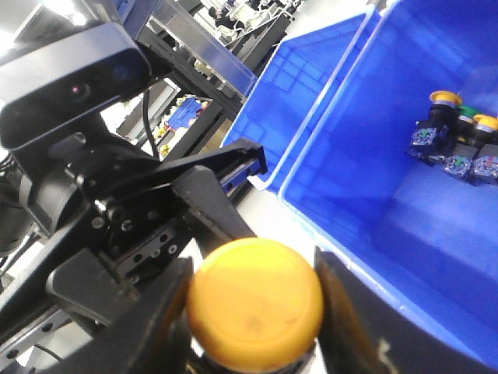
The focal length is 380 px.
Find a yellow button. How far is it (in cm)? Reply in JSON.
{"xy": [254, 300], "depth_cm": 10.0}
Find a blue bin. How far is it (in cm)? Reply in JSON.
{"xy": [412, 229], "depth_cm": 51.3}
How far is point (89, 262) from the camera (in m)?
0.155
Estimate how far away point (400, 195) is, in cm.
56.0
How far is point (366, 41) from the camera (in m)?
0.567
